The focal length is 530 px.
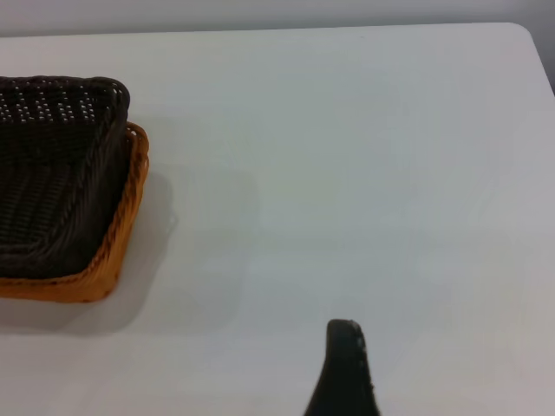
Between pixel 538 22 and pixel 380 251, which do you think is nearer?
pixel 380 251

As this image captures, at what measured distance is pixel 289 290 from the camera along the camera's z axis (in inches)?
18.63

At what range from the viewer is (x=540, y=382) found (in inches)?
16.47

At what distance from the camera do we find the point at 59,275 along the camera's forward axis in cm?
41.4

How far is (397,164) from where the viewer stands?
0.546 m

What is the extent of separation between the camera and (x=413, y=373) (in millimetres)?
427

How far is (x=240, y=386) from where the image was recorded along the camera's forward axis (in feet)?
1.409

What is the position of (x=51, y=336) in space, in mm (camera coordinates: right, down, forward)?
(-192, 108, 462)

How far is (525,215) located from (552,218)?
2.5cm

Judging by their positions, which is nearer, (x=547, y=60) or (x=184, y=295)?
(x=184, y=295)

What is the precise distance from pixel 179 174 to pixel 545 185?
36.8 cm

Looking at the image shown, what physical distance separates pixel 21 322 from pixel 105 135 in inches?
7.28

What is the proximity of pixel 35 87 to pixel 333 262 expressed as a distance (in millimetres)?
327

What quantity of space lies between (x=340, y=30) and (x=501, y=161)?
26.4 cm

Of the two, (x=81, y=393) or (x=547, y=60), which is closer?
(x=81, y=393)

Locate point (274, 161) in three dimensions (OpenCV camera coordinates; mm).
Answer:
(2, -54, 557)

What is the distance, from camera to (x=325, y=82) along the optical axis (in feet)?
2.029

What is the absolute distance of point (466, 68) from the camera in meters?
0.618

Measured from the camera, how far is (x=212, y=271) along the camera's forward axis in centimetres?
48.8

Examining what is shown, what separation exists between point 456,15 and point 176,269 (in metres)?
0.489

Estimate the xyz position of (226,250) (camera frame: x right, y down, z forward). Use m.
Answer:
(-0.044, 0.036, 0.499)
